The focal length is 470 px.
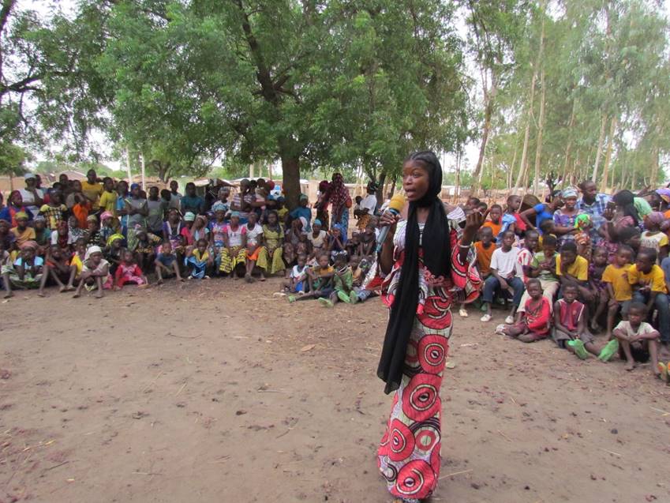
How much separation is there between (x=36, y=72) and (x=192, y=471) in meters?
9.05

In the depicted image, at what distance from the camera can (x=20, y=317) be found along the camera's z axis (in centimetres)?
603

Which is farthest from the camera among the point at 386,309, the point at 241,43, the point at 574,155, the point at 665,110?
the point at 574,155

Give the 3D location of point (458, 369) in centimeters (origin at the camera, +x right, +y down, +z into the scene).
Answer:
(115, 111, 442)

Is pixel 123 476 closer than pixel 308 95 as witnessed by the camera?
Yes

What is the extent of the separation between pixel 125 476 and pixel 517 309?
4.60m

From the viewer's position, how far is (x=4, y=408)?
350cm

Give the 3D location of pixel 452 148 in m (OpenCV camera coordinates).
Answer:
(2.54, -2.22, 10.20)

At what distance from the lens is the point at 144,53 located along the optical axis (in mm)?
6365

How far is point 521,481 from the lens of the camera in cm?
271

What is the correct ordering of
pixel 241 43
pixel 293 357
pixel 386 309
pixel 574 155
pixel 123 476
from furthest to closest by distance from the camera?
1. pixel 574 155
2. pixel 241 43
3. pixel 386 309
4. pixel 293 357
5. pixel 123 476

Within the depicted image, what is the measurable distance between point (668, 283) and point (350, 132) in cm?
480

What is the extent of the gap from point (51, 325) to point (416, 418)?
16.6ft

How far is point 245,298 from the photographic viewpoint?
23.2 ft

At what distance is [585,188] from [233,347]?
5157mm

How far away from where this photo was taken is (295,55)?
7808 mm

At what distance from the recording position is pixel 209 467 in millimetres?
2781

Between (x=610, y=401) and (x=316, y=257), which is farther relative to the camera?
(x=316, y=257)

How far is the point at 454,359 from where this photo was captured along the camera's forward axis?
468cm

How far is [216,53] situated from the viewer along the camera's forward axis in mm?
6635

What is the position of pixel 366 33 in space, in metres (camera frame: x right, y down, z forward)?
(0.46, -3.19, 6.92)

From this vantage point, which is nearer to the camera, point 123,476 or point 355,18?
point 123,476

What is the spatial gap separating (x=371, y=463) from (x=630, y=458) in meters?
1.67
